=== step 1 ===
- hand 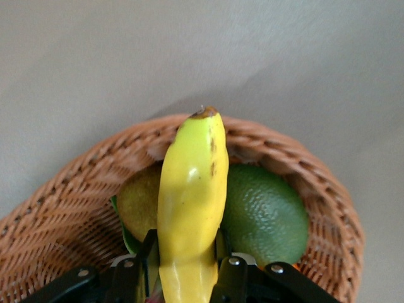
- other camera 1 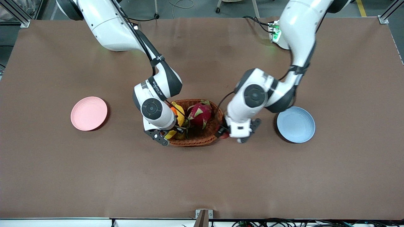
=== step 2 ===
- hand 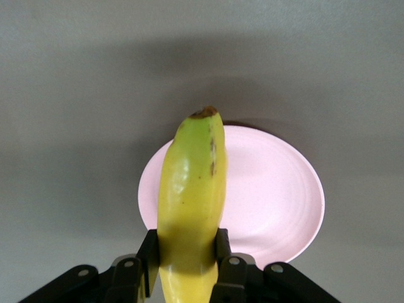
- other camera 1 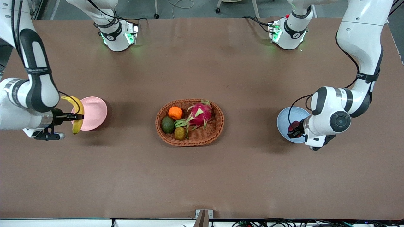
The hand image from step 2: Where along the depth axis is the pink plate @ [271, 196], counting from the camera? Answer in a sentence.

The pink plate @ [271, 196] sits 26.8 cm from the camera.

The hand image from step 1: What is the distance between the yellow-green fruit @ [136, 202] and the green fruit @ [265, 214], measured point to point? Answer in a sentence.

distance from the yellow-green fruit @ [136, 202] to the green fruit @ [265, 214] is roughly 9.1 cm

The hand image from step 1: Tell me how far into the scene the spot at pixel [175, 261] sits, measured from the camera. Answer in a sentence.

The depth of the spot at pixel [175, 261] is 13.9 cm.

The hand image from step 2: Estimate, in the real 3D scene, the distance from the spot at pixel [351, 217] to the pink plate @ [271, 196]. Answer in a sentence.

In the real scene, the spot at pixel [351, 217] and the pink plate @ [271, 196] are separated by 9.7 cm, point to point.

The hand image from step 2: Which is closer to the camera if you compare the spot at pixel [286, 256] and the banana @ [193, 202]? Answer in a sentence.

Between the spot at pixel [286, 256] and the banana @ [193, 202], the one closer to the camera is the banana @ [193, 202].

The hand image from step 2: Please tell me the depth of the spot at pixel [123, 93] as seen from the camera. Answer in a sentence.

The depth of the spot at pixel [123, 93] is 24.7 cm.

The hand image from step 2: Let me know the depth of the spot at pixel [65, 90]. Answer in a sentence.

From where the picture was taken, the spot at pixel [65, 90] is about 25.3 cm away.

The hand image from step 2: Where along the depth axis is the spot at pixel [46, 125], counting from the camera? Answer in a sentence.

The camera sees the spot at pixel [46, 125] at a depth of 27.6 cm.

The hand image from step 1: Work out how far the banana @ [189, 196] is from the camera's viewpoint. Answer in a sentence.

Looking through the camera, the banana @ [189, 196] is about 13.1 cm away.

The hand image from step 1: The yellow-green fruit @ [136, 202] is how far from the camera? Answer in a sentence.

In camera coordinates, the yellow-green fruit @ [136, 202] has a depth of 17.5 cm.

